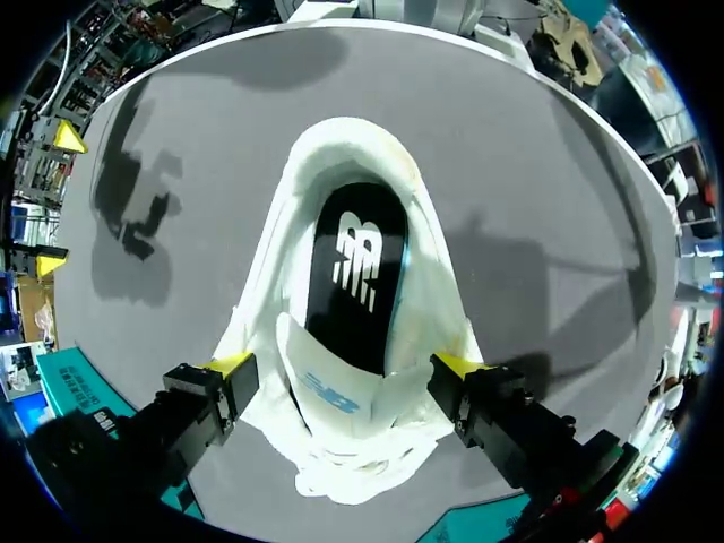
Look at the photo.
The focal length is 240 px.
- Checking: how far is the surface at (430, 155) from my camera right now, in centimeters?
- Maybe 18.8 cm.
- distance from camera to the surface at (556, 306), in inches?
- Around 6.9 in.
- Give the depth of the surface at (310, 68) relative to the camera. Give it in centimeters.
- I'd say 19.8 cm.
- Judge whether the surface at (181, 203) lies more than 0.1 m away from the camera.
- yep
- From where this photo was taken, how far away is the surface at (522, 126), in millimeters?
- 180 mm, roughly.
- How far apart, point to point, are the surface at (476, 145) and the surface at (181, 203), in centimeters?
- About 30.9 cm apart.
